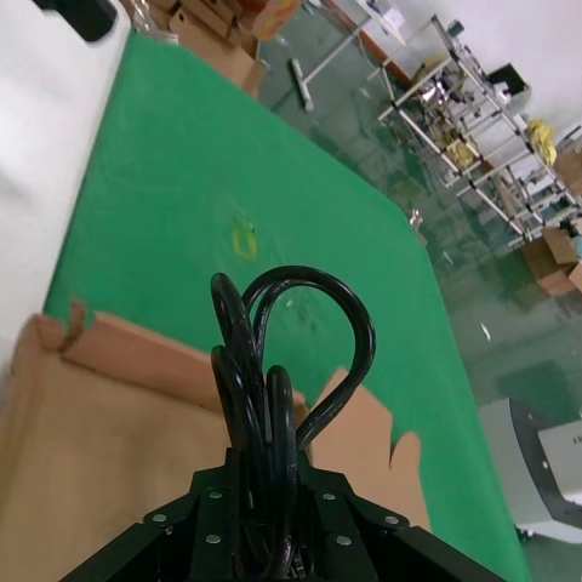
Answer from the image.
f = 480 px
the box at pixel (559, 272) major axis length: 0.6 meters
